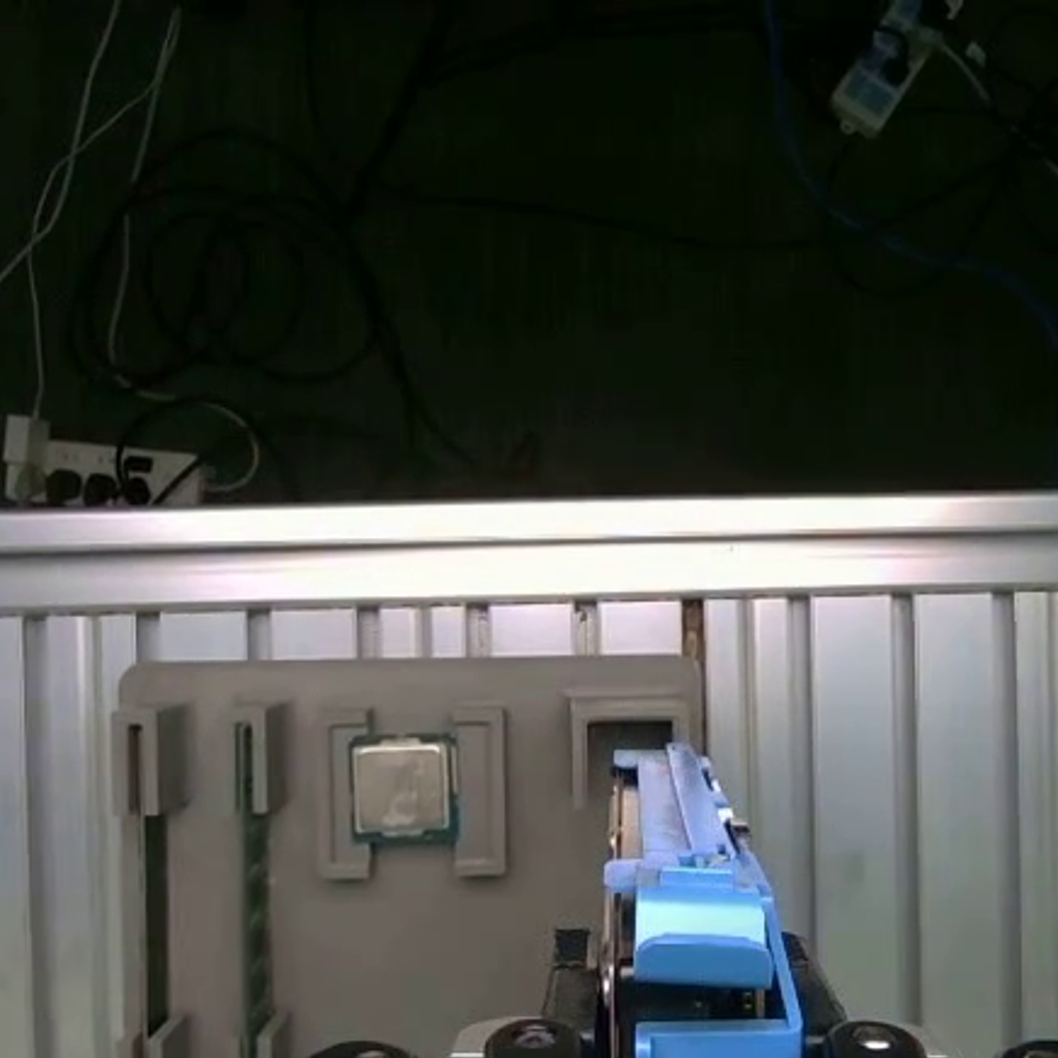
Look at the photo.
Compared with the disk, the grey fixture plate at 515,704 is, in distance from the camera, farther.
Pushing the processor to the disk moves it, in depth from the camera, closer
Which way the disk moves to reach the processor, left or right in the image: left.
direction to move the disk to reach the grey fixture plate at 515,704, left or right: left
